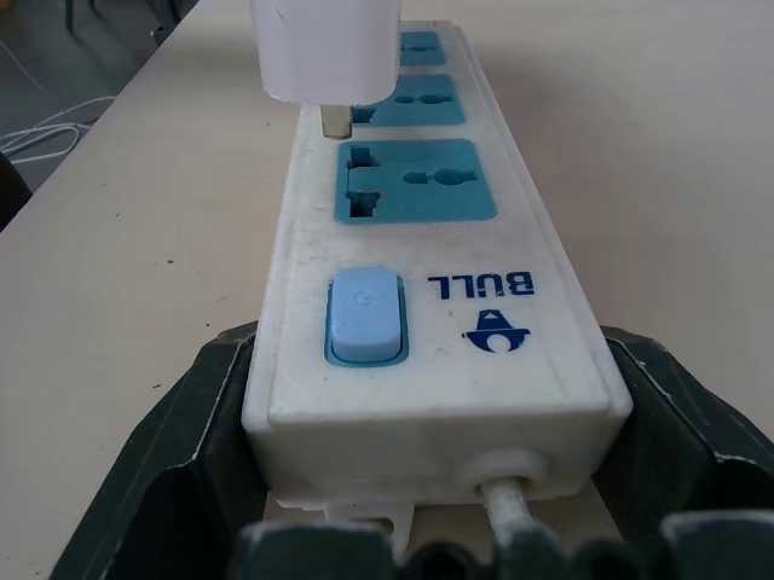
Question: How far is the blue switch at (364,319) away from the power strip at (433,361)? (in meters)
Answer: about 0.012m

Question: Not the length, the width: how wide is the blue switch? (in meters)
Answer: about 0.011m

Question: What's the depth of the power strip in this frame? (in meters)
Answer: about 0.069m

